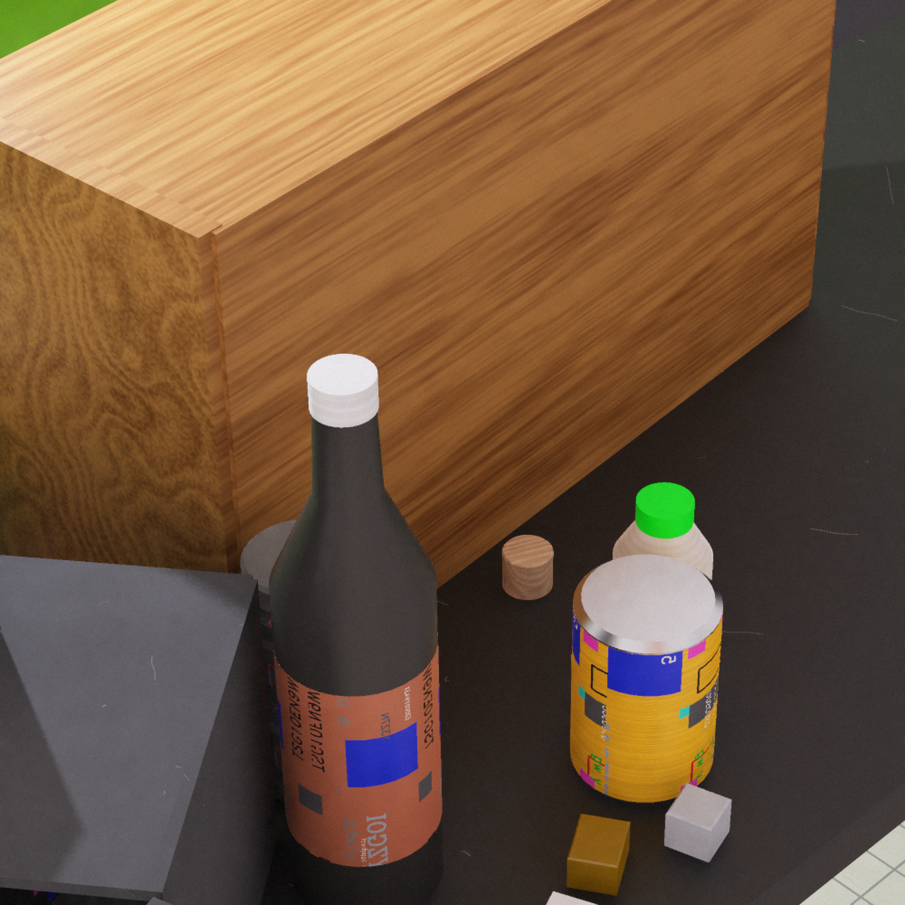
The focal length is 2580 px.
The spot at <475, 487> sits 144 cm from the camera.
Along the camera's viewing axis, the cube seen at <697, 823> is 127 cm out.
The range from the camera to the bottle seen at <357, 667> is 115 cm.
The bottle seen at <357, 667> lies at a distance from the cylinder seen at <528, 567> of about 29 cm.
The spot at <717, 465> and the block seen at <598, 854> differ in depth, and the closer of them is the block seen at <598, 854>.
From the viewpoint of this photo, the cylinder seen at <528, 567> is 142 cm away.
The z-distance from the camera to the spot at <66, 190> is 122 cm.
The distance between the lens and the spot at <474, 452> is 142 cm.
